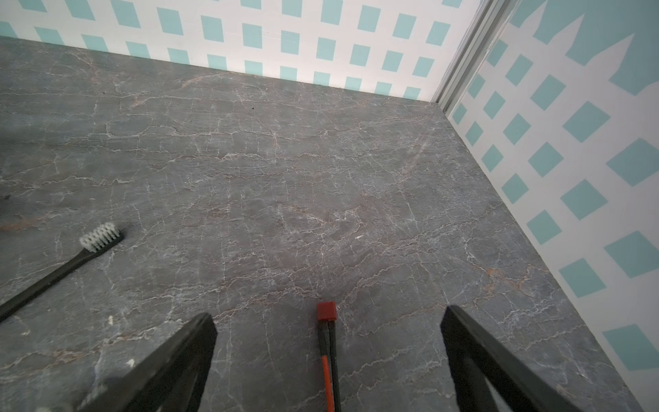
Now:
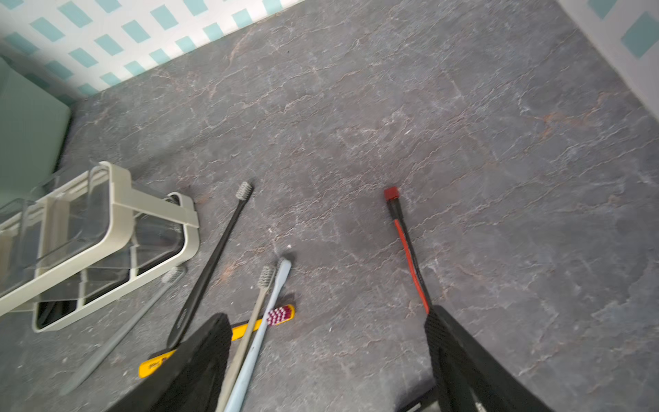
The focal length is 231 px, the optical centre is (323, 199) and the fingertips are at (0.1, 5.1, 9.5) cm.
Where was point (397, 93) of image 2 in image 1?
[354, 193]
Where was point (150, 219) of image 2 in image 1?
out of view
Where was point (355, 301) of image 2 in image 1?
out of view
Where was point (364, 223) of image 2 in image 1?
[277, 349]
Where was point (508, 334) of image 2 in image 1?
out of view
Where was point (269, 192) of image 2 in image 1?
[146, 252]
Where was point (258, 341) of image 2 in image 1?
out of view
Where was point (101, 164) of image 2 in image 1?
out of view
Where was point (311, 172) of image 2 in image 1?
[226, 245]
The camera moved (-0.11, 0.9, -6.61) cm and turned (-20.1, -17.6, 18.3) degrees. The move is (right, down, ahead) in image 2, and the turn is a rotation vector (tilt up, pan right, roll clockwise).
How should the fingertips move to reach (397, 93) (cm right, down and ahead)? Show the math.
Match in image 1: (354, 193)
Lens distortion: small
With the camera's turn undone = (354, 193) rotated by (20.1, 17.6, -18.3) degrees = (419, 79)
Shift in x = 419 - 397 = 22 px
Pixels from centre = 419 - 323 = 96 px
Depth = (focal length · move right - pixels from centre · move ahead) / shift = (231 · (-0.11) - 96 · (-6.61)) / 22 = (-25.41 - (-634.56)) / 22 = 609.15 / 22 = 27.7 cm
Right of the camera ≈ 8.9 cm
Down from the camera ≈ -11.8 cm
Offset = (right, down, depth) - fingertips = (8.9, -11.8, 27.7) - (0.1, 5.1, 9.5) = (8.8, -16.9, 18.2) cm
Between the fingers? no
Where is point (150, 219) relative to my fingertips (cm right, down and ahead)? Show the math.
Match in image 1: out of view, so can't triangulate
Estimated depth ≈ 24.9 cm
Right of the camera = (x - centre x) · depth / focal length = (150 - 323) · 24.9 / 231 = -18.6 cm
Down from the camera = (y - centre y) · depth / focal length = (219 - 199) · 24.9 / 231 = 2.2 cm
Offset = (right, down, depth) - fingertips = (-18.6, 2.2, 24.9) - (0.1, 5.1, 9.5) = (-18.7, -2.9, 15.4) cm
Between the fingers? no
